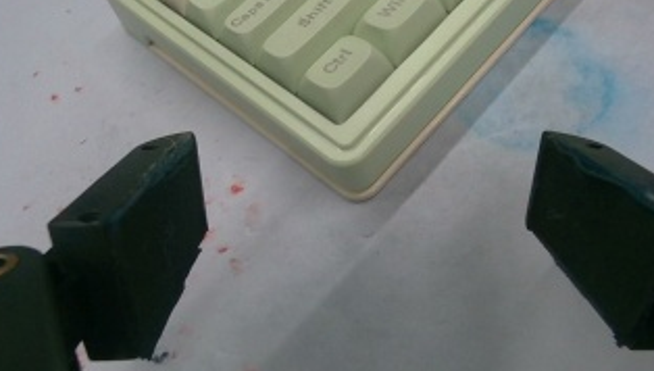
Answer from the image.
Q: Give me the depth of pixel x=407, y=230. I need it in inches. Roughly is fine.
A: Close to 5in.
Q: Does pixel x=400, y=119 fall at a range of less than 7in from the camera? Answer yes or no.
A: yes
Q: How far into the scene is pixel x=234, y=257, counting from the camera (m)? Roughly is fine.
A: Estimated at 0.14m.
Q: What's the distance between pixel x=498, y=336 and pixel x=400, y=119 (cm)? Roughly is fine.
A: 6cm or so.
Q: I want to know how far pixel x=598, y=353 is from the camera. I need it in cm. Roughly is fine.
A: Close to 10cm.
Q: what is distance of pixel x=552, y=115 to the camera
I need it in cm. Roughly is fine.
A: Somewhere near 13cm.
